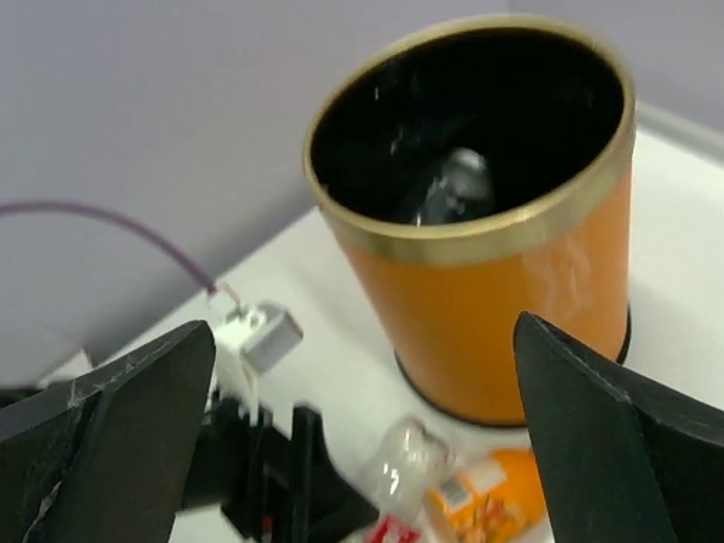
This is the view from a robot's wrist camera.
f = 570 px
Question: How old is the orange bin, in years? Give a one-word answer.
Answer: Unknown

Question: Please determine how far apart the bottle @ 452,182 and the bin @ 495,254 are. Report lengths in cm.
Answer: around 17.7 cm

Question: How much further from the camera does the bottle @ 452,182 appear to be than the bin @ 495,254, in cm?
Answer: around 16.4 cm

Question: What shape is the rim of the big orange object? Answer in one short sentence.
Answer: The rim is round.

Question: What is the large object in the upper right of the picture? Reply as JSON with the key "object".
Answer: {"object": "orange bin"}

